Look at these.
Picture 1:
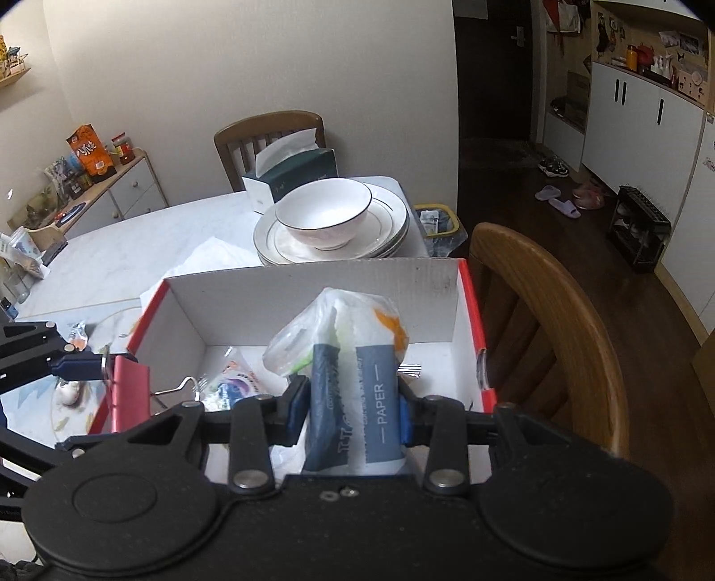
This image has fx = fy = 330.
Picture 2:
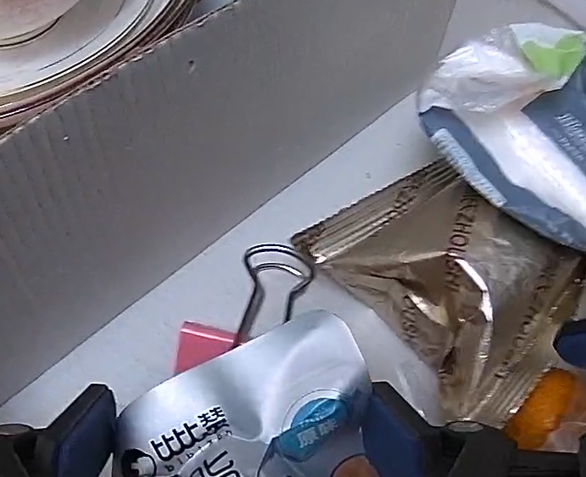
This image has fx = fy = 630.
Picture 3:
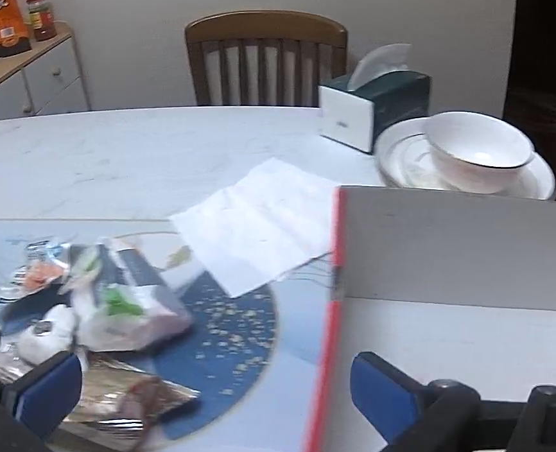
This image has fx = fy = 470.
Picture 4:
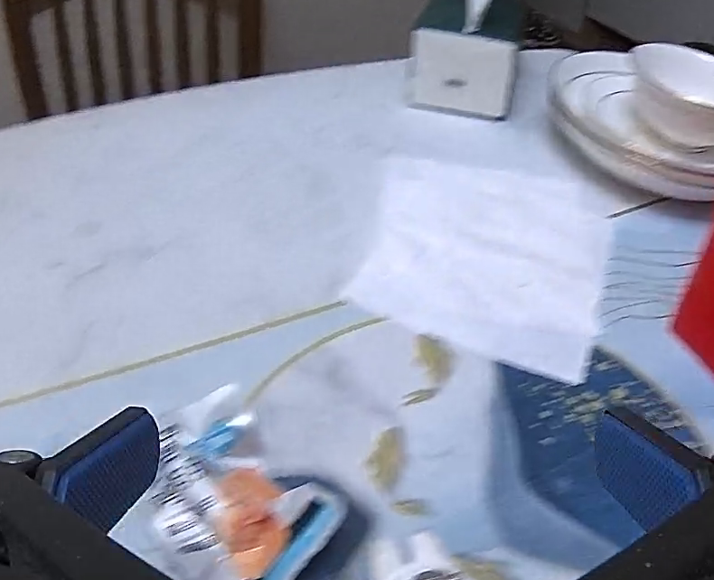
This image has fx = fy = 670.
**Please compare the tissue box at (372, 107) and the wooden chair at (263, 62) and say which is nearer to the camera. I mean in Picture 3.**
The tissue box.

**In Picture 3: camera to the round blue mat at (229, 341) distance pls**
0.362 meters.

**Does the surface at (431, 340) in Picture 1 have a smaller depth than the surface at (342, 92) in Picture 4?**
Yes.

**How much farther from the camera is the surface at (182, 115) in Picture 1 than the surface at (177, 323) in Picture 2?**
0.810 meters.

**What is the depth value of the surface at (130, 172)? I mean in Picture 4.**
0.478 meters.

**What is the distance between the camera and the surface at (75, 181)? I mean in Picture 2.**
0.159 meters.

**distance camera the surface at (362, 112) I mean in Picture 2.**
0.272 meters.

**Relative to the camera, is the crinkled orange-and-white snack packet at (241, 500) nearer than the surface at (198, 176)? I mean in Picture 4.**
Yes.

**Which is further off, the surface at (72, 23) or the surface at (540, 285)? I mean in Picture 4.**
The surface at (72, 23).

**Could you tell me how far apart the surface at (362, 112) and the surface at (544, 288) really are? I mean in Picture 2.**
0.111 meters.

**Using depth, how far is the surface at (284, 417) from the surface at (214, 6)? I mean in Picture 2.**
0.250 meters.

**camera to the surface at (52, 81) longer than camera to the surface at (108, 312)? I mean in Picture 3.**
Yes.

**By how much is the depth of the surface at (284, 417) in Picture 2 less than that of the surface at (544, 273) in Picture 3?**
0.213 meters.

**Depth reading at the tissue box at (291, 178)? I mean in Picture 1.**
0.507 meters.

